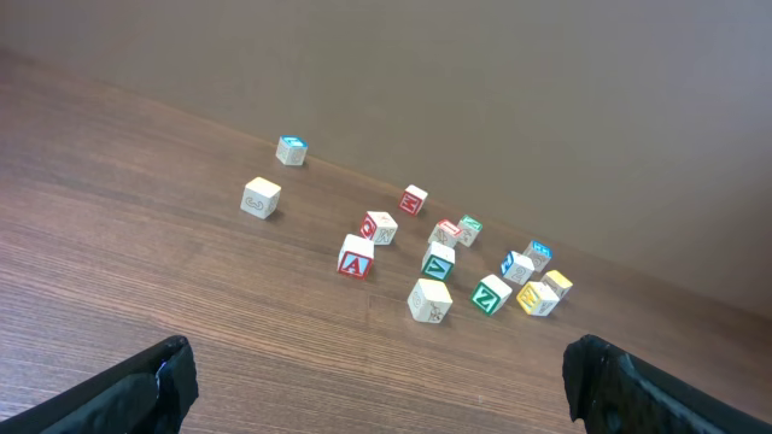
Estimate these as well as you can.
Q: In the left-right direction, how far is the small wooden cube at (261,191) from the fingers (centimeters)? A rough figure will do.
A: Measured sideways from the fingers, the position of the small wooden cube at (261,191) is 13 centimeters to the left.
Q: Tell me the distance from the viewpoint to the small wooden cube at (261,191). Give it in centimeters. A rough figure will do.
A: The small wooden cube at (261,191) is at a depth of 41 centimeters.
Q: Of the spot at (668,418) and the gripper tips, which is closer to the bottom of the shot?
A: The spot at (668,418) is closer to the bottom edge than the gripper tips.
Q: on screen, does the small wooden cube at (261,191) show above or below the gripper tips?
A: In the image, the small wooden cube at (261,191) is above the gripper tips.
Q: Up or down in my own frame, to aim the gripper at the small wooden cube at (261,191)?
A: For pointing at the small wooden cube at (261,191), the required vertical shift in gripper coordinates is down.
